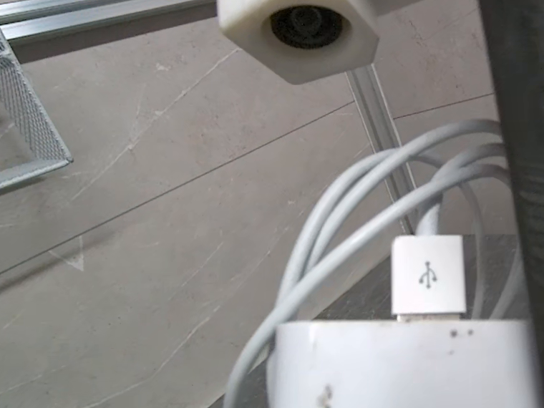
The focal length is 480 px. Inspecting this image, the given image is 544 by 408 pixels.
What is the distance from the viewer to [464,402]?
62mm

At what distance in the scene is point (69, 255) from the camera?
1.949ft

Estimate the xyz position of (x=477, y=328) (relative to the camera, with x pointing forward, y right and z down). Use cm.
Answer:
(6.4, 2.9, 1.7)

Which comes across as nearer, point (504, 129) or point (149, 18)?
point (504, 129)

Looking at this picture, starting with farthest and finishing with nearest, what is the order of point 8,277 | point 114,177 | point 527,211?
point 114,177
point 8,277
point 527,211

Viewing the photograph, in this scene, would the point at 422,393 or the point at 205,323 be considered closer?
the point at 422,393

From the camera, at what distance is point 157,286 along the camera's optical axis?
630 millimetres

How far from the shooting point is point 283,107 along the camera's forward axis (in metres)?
0.725

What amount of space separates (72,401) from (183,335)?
0.119 metres

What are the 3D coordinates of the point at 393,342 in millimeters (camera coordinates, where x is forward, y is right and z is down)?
(67, 17, 19)

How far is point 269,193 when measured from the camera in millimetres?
705

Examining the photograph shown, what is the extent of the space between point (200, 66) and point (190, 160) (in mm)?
111

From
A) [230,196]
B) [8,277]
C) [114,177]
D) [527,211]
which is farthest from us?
[230,196]

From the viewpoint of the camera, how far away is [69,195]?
598 mm

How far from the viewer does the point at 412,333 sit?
6.7 cm

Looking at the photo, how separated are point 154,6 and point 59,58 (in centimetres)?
11.0

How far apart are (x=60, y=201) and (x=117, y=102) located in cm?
11.6

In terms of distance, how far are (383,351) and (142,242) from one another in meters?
0.578

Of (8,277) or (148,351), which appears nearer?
(8,277)

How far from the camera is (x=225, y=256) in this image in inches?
26.34

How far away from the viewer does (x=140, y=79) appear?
63.8 centimetres

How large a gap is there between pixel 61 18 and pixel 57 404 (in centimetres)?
36.3

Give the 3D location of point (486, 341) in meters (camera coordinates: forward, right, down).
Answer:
(0.064, 0.031, 0.019)
